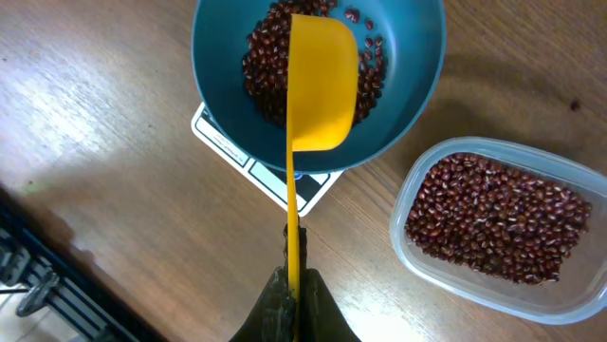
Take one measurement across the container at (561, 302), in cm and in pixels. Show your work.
Actual size ≈ 12.2 cm
Edge pixels: (485, 305), (535, 148)
Apparent size = √((535 − 485)² + (305 − 148)²) = 165 px
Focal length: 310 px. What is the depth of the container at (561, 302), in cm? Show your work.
Distance = focal length × actual size / apparent size = 310 × 12.2 / 165 = 22.9 cm
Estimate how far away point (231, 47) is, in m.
0.251
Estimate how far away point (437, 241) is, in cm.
26.3
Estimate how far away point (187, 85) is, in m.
0.328
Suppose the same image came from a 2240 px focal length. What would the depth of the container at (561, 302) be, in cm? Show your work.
Distance = focal length × actual size / apparent size = 2240 × 12.2 / 165 = 165.6 cm
